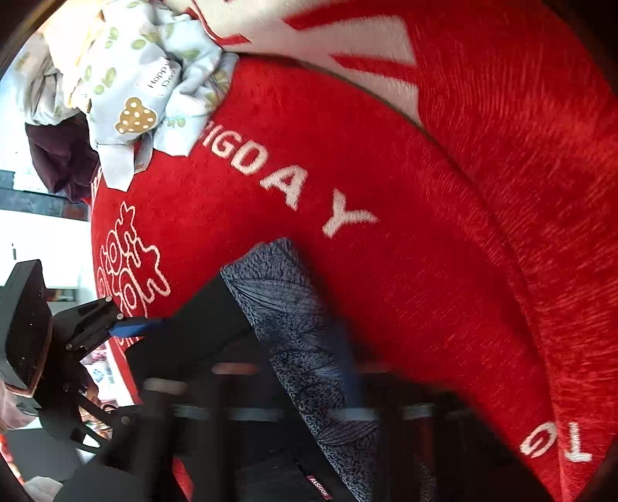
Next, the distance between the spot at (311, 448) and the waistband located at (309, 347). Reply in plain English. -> Best guess: 2.1 inches.
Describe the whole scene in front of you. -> Plush red fabric with pale lettering and a white outlined design fills most of the view. A black fabric item with a patterned grey edge lies on it near my gripper, and a pale cloth with leaf and mushroom prints sits with other fabrics in the upper left. Part of a bright room shows at the left edge, and there are blurry dark shapes along the bottom.
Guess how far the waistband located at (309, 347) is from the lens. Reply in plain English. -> Maybe 4.1 inches.
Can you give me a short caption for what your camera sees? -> A black gripper is close to a dark piece of fabric with a patterned grey edge, lying on plush red bedding.
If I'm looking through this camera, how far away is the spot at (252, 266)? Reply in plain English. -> Roughly 4.9 inches.
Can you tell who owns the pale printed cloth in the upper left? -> No, I can't tell who owns it from the photo.
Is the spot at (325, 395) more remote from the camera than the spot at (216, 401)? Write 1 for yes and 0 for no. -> 1
